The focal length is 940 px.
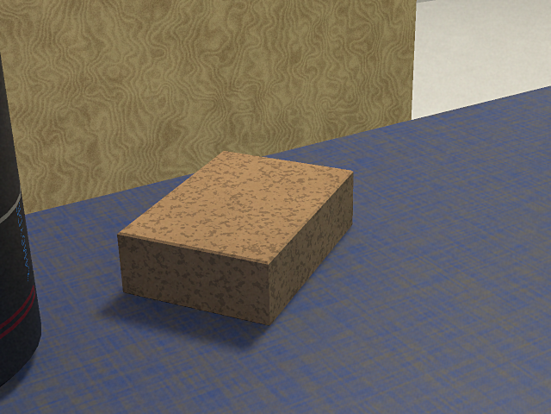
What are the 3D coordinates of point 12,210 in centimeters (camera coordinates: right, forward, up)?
(-8.9, 31.8, -0.1)

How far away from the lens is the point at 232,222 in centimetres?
38.4

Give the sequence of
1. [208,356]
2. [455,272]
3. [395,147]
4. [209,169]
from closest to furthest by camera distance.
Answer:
[208,356]
[455,272]
[209,169]
[395,147]

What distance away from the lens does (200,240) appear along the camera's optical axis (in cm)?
37.0

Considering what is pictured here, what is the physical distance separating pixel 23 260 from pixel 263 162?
5.64 inches

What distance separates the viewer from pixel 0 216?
31.0 centimetres

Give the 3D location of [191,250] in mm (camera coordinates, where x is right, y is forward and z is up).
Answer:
(-33, 365, -17)

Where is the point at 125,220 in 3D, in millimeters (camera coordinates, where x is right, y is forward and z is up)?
(-72, 452, -6)

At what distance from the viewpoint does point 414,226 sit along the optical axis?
44.0cm

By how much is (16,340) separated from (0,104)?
8.3 cm

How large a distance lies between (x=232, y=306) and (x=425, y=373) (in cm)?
8.0

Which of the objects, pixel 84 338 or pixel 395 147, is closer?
pixel 84 338

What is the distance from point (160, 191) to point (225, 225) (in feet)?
0.358

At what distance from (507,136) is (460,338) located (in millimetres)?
215

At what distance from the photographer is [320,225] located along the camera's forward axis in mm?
400

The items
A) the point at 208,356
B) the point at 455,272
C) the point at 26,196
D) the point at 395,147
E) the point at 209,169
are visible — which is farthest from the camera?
the point at 26,196

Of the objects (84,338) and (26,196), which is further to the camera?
(26,196)

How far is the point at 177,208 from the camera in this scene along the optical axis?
39.7 cm

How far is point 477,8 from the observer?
340.1 cm

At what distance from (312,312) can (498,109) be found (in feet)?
0.860

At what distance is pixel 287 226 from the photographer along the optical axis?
37.9cm

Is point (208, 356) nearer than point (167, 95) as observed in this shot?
Yes

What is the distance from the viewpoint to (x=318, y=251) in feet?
1.319
